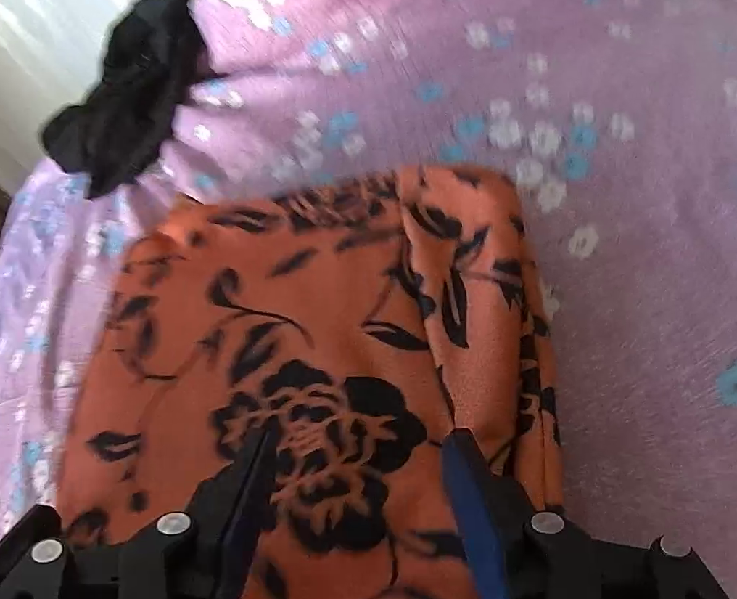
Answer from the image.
The spot at 463,38 or the spot at 212,396: which one is nearer the camera? -> The spot at 212,396 is closer to the camera.
is the camera less than 0.2 meters away from the spot at 668,512 -> Yes.
whats closer to the camera the spot at 598,549 or the spot at 423,183 -> That's the spot at 598,549.
Which is closer to where the photo was taken from, the spot at 698,343 or the spot at 83,104? -> It looks like the spot at 698,343 is nearer.
